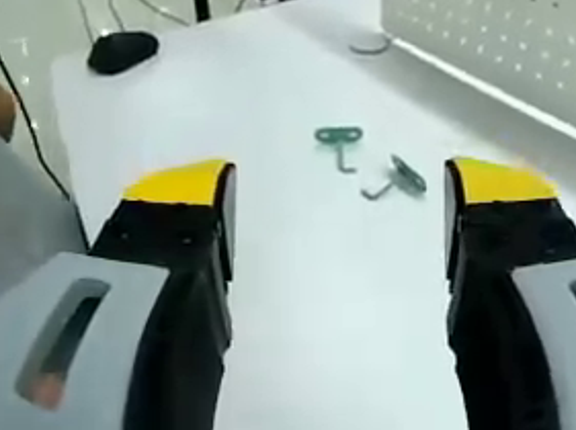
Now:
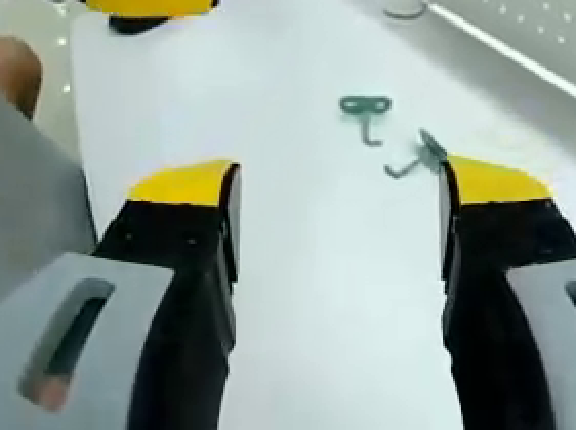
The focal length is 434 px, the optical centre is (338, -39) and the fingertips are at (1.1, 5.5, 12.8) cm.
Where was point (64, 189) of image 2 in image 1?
[54, 221]
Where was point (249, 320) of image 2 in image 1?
[241, 334]
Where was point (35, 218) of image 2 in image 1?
[28, 247]
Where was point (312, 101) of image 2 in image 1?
[285, 133]
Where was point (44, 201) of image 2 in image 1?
[35, 231]
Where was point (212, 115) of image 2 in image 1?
[191, 145]
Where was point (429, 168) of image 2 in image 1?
[403, 191]
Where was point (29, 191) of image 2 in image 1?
[20, 219]
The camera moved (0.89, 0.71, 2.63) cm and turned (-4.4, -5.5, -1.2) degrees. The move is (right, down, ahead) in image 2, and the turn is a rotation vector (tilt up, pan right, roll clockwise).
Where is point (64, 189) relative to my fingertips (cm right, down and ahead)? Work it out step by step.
In image 1: (54, 221)
Lens distortion: too large to triangulate
Depth ≈ 23.7 cm
Right of the camera ≈ -20.0 cm
Down from the camera ≈ 16.6 cm
From the fingertips = (right, down, depth) − fingertips = (-20.0, 16.6, 23.7) − (1.1, 5.5, 12.8) = (-21.1, 11.1, 10.9) cm
Would closing now pinch that exact spot? no
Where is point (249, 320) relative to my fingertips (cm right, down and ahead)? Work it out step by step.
In image 1: (241, 334)
Lens distortion: too large to triangulate
Depth ≈ 17.9 cm
Right of the camera ≈ -5.1 cm
Down from the camera ≈ 20.4 cm
From the fingertips = (right, down, depth) − fingertips = (-5.1, 20.4, 17.9) − (1.1, 5.5, 12.8) = (-6.2, 14.9, 5.1) cm
Would closing now pinch that exact spot? no
